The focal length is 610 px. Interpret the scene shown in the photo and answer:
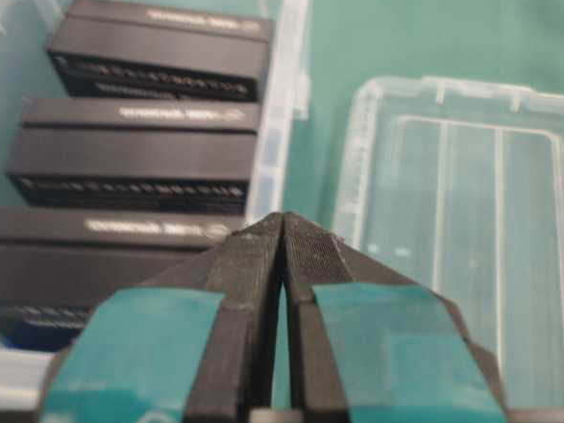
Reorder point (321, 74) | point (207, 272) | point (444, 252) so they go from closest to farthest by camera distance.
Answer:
1. point (207, 272)
2. point (444, 252)
3. point (321, 74)

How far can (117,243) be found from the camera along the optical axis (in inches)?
12.96

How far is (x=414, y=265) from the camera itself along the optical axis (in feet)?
1.465

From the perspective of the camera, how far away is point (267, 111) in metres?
0.318

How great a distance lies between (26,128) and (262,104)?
0.492 feet

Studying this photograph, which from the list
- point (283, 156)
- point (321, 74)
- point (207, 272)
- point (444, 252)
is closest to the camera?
point (207, 272)

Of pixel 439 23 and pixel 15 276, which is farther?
pixel 439 23

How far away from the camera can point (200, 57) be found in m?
0.394

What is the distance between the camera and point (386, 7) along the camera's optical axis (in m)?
0.585

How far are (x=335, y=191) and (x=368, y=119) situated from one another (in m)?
0.074

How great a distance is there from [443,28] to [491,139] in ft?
0.433

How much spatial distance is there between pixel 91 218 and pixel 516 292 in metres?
0.294

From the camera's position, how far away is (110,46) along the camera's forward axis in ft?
1.310

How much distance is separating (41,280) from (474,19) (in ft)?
1.492

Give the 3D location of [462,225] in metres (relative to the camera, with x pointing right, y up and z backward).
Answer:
(0.136, -0.010, -0.463)

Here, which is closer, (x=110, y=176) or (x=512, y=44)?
(x=110, y=176)

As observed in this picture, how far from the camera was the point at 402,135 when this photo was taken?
1.661ft

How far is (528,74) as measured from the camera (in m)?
0.540

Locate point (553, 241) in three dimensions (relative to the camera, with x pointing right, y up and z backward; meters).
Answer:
(0.202, -0.022, -0.456)

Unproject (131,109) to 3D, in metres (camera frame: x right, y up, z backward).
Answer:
(-0.093, 0.063, -0.374)

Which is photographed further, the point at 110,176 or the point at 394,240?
the point at 394,240

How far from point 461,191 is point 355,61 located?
0.519 feet

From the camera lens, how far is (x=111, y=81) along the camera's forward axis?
41.3 cm
